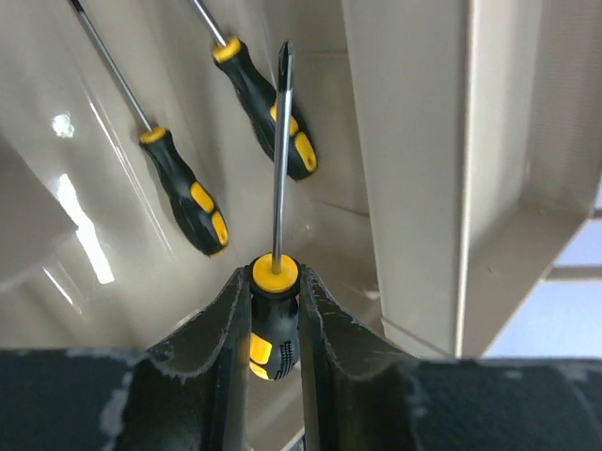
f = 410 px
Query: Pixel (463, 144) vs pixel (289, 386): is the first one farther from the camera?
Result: nope
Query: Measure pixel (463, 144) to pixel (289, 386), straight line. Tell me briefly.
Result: I'd say 17.3 cm.
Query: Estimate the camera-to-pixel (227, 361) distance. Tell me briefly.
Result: Its depth is about 6.8 cm.
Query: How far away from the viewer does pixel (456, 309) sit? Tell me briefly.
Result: Somewhere near 16.7 cm.
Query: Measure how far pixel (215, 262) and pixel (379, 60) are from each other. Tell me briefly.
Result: About 18.6 cm.
